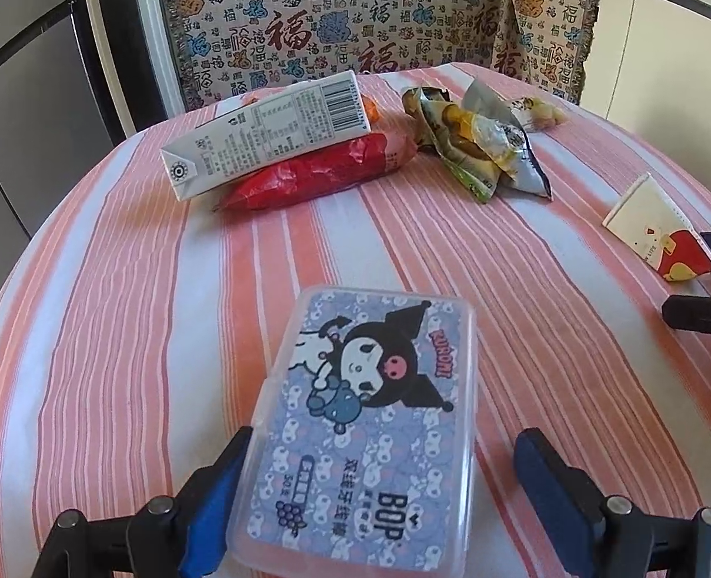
[request] Can you estimate how far the cup @ column 660, row 235 is from the point at column 484, row 436 (meters)?
[reply] 0.157m.
[request] Can you estimate how far the round table @ column 119, row 335 is from the point at column 607, row 502 (meters)?
[reply] 0.203m.
[request] Can you estimate how far the point at column 210, row 519 is from the red wrapper @ column 319, row 176 (meters)?
[reply] 0.175m.
[request] Can you estimate how far the point at column 497, row 504 is from the milk carton @ column 271, row 140 (meters)?
[reply] 0.194m.
[request] Can you estimate how far the point at column 607, row 267 is from the point at column 464, row 349 (meters)?
[reply] 0.124m.
[request] Who is nearer to the camera, the milk carton @ column 271, row 140 or the round table @ column 119, row 335?
[reply] The round table.
[request] What depth would a depth sensor at the camera report for the cup @ column 660, row 235 (meters)?
[reply] 0.149m.
[request] For this image, determine the depth of the point at column 607, row 502. Use meters.
[reply] 0.058m.
